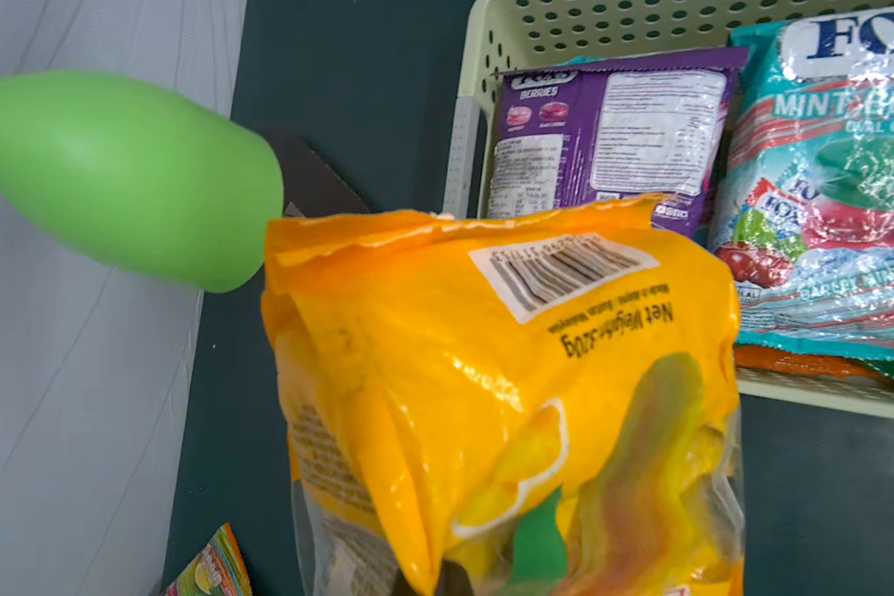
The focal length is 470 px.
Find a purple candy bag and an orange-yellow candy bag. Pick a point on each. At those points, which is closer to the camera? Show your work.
Purple candy bag: pixel (604, 128), depth ≈ 26.0 cm
Orange-yellow candy bag: pixel (503, 363), depth ≈ 8.9 cm
Comparison: 8.9 < 26.0
Closer: orange-yellow candy bag
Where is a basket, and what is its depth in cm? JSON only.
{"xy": [660, 1], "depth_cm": 26.8}
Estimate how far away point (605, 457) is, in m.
0.100
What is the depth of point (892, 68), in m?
0.210
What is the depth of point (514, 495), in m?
0.086
